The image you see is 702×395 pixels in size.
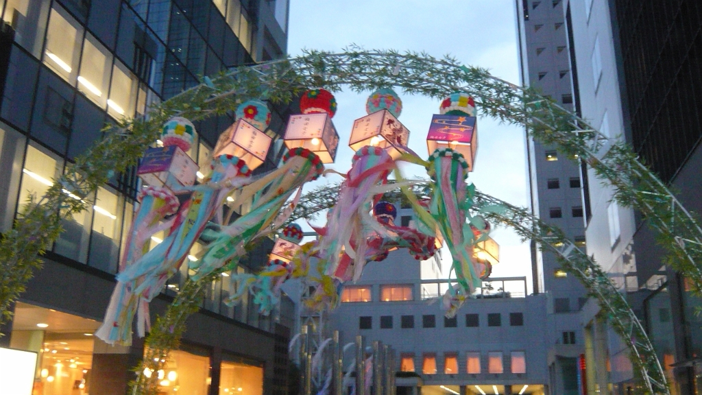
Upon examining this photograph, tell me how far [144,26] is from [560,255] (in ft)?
35.7

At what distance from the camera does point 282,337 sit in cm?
2400

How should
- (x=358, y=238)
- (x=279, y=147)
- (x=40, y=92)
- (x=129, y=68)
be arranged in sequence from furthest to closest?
(x=279, y=147) > (x=129, y=68) > (x=40, y=92) > (x=358, y=238)

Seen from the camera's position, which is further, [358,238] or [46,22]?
[46,22]

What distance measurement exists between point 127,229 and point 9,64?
4634mm

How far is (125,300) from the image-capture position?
7574 mm

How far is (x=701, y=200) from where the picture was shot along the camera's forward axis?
1082 cm

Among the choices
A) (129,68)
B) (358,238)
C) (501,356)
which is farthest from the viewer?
(501,356)

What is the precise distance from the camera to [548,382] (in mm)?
39312

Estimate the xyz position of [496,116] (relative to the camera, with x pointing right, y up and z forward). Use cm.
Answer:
(195, 108, 894)

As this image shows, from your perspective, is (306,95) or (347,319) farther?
(347,319)

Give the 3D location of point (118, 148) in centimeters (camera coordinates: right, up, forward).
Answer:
(-279, 59, 799)

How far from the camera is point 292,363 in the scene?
37.1m

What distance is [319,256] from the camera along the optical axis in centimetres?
1049

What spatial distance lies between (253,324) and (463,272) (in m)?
15.4

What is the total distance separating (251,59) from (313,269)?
11.1 meters

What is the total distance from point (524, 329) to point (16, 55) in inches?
1391

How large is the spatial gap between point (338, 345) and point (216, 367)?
211 inches

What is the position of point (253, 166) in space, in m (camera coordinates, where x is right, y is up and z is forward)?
(-1.26, 0.40, 8.59)

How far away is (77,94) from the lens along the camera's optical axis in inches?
518

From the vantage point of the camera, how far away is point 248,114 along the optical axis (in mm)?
8680

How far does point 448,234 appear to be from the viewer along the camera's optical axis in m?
7.38

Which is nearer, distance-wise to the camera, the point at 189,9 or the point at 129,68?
the point at 129,68
